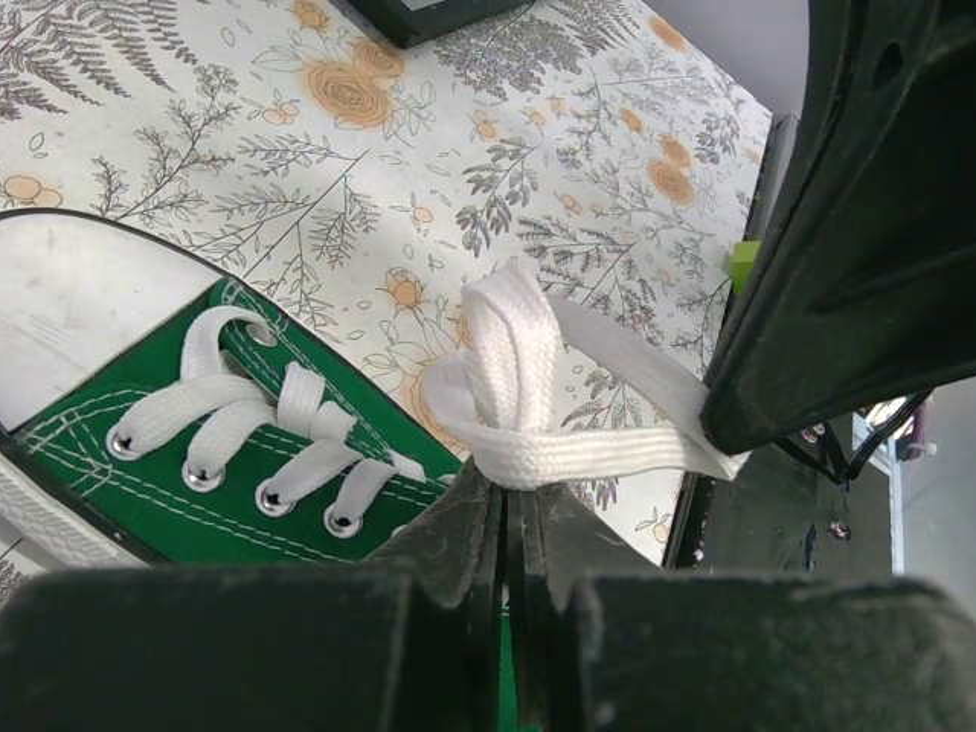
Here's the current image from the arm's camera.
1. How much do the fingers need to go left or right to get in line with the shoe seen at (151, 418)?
left: 8 centimeters
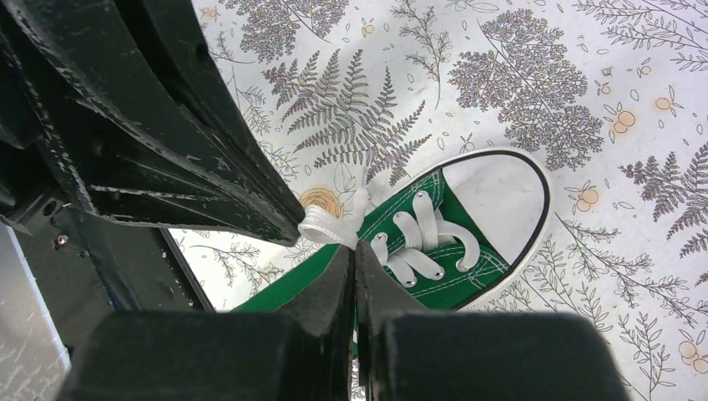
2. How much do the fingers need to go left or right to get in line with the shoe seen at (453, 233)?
right: 6 centimeters
